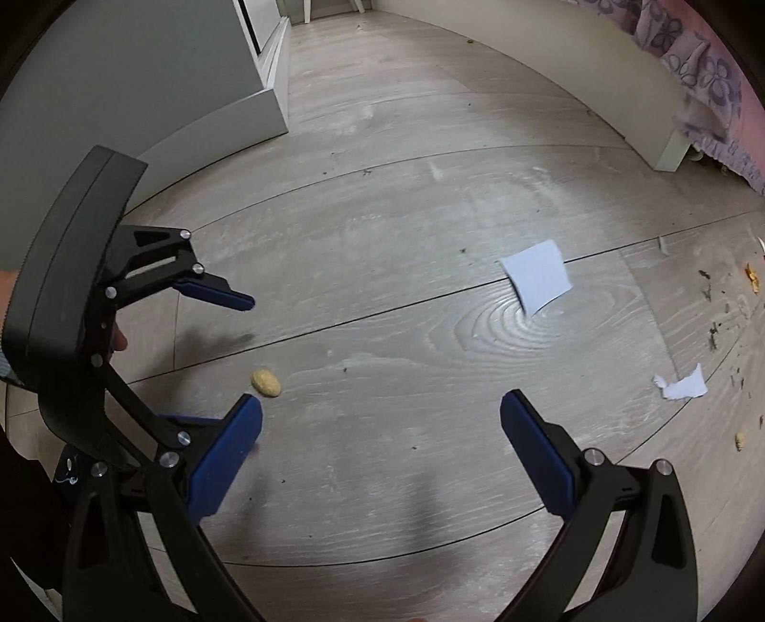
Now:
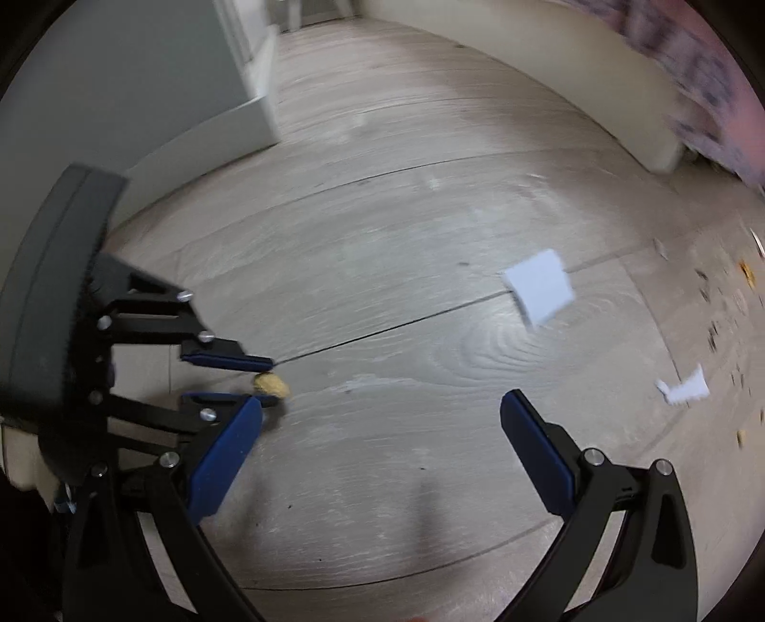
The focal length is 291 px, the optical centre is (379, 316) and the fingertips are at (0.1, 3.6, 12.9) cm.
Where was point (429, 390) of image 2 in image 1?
[423, 371]
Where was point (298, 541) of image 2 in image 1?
[289, 517]
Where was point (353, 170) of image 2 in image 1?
[358, 160]
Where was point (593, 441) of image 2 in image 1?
[586, 432]
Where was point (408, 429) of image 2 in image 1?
[402, 409]
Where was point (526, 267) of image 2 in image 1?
[525, 256]
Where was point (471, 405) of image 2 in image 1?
[465, 388]
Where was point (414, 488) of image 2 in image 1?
[405, 467]
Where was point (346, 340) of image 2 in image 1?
[344, 321]
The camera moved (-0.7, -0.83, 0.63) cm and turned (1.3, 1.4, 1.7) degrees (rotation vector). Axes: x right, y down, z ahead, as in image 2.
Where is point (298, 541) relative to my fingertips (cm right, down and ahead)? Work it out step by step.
In image 1: (289, 517)
Lens distortion: too large to triangulate
Estimated depth ≈ 14.9 cm
Right of the camera ≈ -5.6 cm
Down from the camera ≈ 15.3 cm
Offset = (right, down, depth) − fingertips = (-5.6, 15.3, 14.9) − (0.1, 3.6, 12.9) = (-5.7, 11.7, 2.0) cm
Between the fingers? no
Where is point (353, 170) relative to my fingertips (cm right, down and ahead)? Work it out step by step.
In image 1: (358, 160)
Lens distortion: too large to triangulate
Estimated depth ≈ 28.7 cm
Right of the camera ≈ -2.9 cm
Down from the camera ≈ -15.8 cm
Offset = (right, down, depth) − fingertips = (-2.9, -15.8, 28.7) − (0.1, 3.6, 12.9) = (-3.0, -19.4, 15.8) cm
Between the fingers? no
